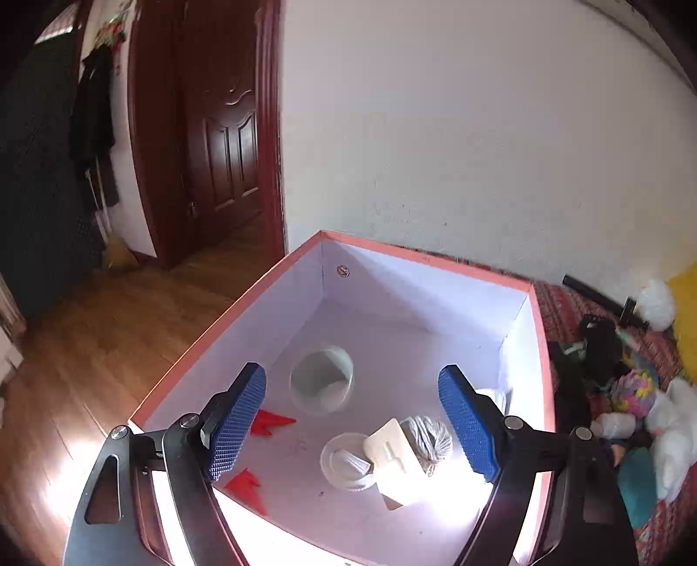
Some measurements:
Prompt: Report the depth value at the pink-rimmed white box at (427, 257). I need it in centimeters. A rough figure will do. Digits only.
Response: 36

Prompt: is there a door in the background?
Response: yes, there's a door at the back on the left.

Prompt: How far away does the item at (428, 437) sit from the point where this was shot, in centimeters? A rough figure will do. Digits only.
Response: 23

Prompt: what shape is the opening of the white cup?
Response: round

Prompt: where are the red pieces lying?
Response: in the white box

